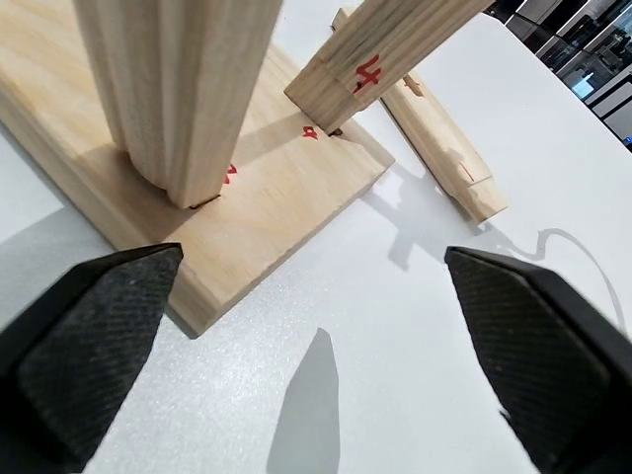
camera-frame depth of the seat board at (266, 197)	14 cm
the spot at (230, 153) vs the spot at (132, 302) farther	The spot at (230, 153)
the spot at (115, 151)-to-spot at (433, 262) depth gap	8 cm
